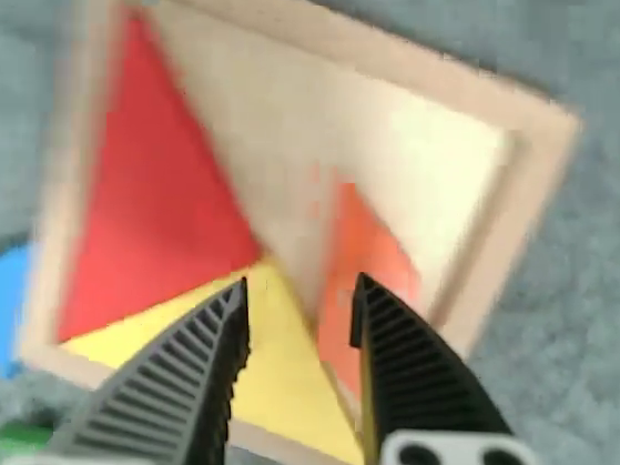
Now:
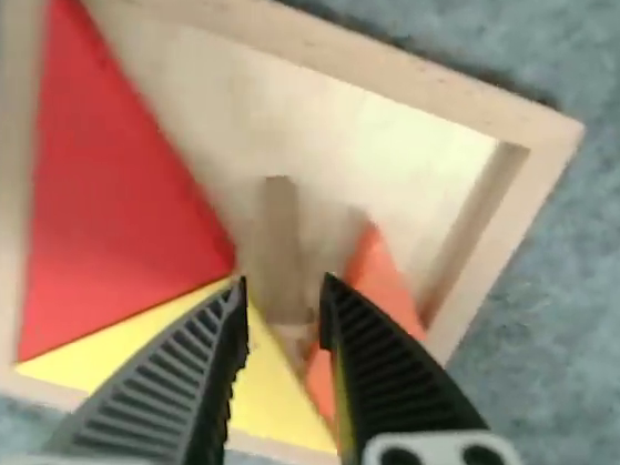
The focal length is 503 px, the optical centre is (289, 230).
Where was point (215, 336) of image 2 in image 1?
on the gripper
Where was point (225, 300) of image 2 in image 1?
on the gripper
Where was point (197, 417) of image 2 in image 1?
on the gripper
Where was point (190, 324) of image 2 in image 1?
on the gripper
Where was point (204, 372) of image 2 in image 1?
on the gripper
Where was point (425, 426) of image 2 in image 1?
on the gripper
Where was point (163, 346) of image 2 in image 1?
on the gripper
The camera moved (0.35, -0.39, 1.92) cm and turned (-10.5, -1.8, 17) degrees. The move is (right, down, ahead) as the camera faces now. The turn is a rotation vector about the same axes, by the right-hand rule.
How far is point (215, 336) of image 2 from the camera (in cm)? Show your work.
Match in image 1: it moves with the camera, so can't triangulate
Depth by eye ~ 10.0 cm
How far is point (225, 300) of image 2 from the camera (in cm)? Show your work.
Match in image 1: it moves with the camera, so can't triangulate
Depth by eye ~ 11.4 cm
